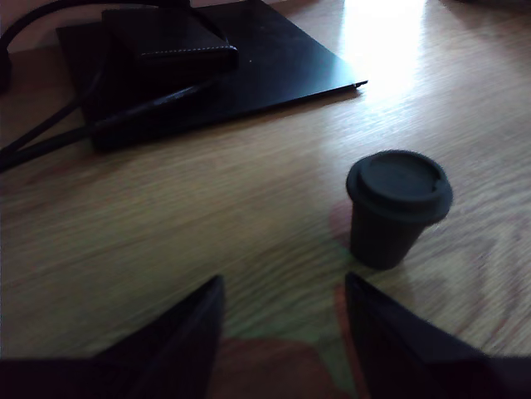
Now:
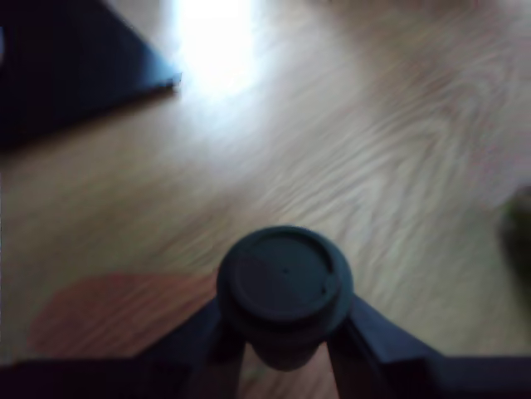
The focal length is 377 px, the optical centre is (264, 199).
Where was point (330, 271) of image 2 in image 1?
on the gripper
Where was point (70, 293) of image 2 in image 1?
[284, 224]
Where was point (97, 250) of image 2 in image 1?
[303, 197]
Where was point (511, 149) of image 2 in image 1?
out of view
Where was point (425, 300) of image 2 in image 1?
out of view
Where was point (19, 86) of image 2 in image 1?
[241, 79]
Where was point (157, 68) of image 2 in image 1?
[346, 74]
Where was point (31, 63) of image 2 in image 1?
[248, 65]
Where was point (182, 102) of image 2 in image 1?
[366, 102]
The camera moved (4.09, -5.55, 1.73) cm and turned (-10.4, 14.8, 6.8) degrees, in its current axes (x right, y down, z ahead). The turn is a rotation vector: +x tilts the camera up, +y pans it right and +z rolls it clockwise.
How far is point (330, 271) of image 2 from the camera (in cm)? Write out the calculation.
Match in image 1: it moves with the camera, so can't triangulate
Depth by eye: about 9.0 cm
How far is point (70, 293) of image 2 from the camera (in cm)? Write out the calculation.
Match in image 1: (284, 224)
Lens distortion: small
Corrected for the turn = (284, 224) rotated by (10.4, -14.8, -6.8) degrees = (184, 158)
Shift in y = 158 - 293 = -135 px
Pixels from centre = 158 - 199 = -41 px
Depth = (focal length * move down - pixels from centre * move ahead) / shift = (377 * (-5.55) - (-41) * 1.73) / (-135) = (-2092.35 - (-70.93)) / (-135) = -2021.42 / (-135) = 15.0 cm
